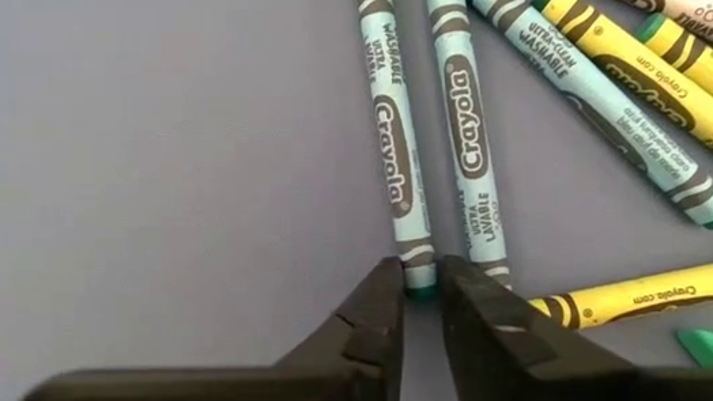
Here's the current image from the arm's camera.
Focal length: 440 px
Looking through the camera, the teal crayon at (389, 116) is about 10.5 centimeters away.
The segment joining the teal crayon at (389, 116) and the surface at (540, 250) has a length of 4.9 centimeters.
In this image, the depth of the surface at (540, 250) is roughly 10.7 centimeters.
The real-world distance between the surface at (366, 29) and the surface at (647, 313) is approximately 9.4 centimeters.
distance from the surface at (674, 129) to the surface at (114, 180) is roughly 14.0 centimeters
